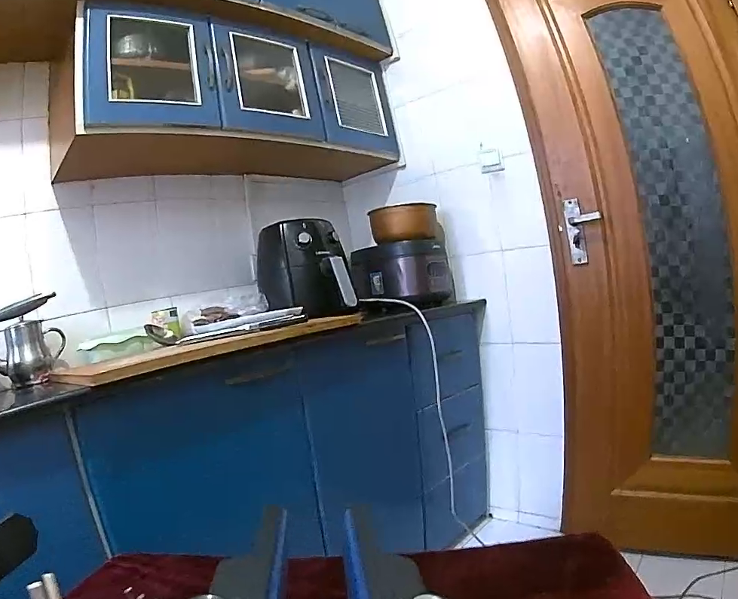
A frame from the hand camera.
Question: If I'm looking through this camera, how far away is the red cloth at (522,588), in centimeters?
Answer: Roughly 32.3 cm.

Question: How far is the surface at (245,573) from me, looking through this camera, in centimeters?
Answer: Maybe 7.9 cm.

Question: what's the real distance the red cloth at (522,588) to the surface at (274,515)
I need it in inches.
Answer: Roughly 12.9 in.

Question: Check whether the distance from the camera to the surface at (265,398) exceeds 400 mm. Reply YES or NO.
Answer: YES

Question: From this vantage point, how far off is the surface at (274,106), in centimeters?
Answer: About 121.8 cm from the camera.

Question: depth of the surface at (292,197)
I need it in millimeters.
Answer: That's 1636 mm.

